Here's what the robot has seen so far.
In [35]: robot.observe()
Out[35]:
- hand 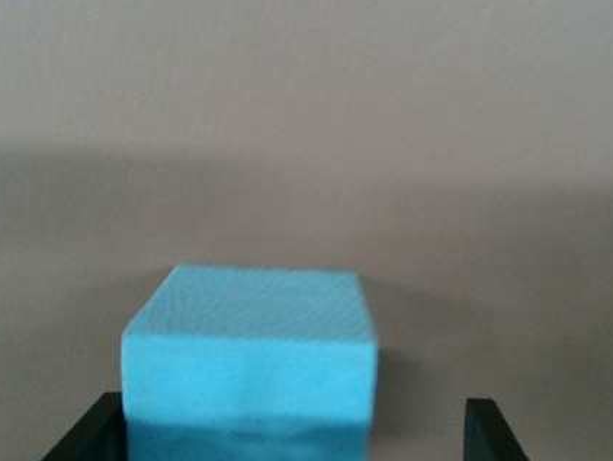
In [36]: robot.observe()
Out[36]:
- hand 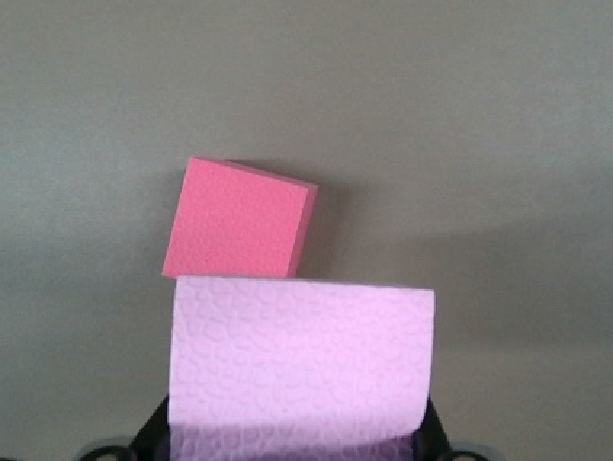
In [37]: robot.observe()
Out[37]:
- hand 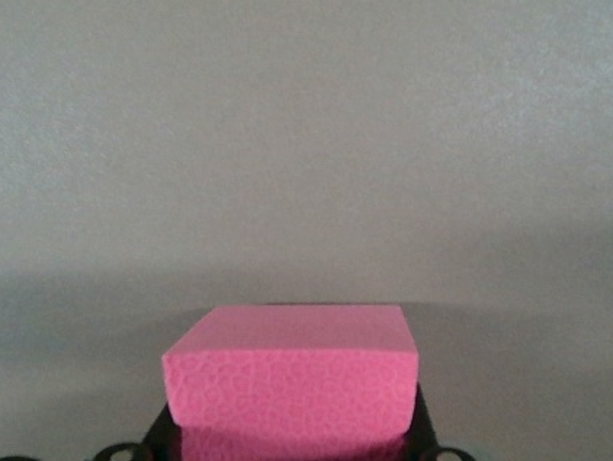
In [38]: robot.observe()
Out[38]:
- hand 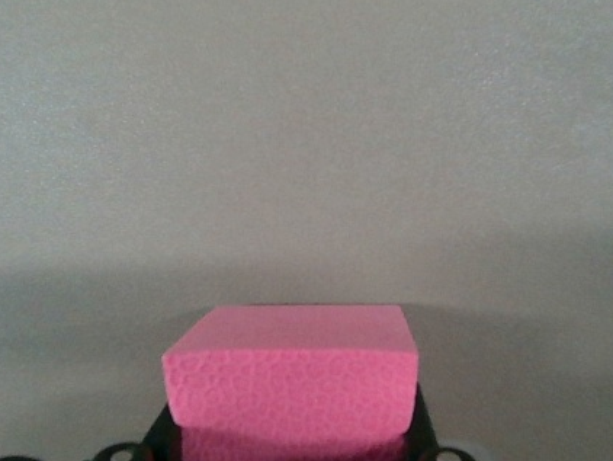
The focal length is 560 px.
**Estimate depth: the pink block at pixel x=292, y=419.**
about 0.129 m

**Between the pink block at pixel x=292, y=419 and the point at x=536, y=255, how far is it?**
about 0.102 m

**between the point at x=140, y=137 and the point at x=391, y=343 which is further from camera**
the point at x=140, y=137

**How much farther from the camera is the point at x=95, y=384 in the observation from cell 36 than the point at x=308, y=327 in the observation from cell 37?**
0.197 m

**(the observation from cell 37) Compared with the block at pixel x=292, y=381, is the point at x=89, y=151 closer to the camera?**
no

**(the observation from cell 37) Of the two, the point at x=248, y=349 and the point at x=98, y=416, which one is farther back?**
the point at x=98, y=416

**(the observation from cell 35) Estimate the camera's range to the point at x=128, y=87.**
about 0.167 m

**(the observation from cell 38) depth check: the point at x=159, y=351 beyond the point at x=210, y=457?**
yes

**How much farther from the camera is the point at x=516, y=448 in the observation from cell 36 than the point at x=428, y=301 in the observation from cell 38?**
0.142 m

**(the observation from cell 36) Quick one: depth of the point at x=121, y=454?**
about 0.119 m

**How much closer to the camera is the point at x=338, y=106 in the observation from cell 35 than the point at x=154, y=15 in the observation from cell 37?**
0.029 m

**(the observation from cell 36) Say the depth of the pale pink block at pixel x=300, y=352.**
about 0.129 m

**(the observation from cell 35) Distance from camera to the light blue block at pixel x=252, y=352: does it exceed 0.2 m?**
no

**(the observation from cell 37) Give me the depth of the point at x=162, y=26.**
about 0.196 m

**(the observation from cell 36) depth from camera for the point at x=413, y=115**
about 0.318 m

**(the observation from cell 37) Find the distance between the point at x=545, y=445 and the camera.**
about 0.193 m

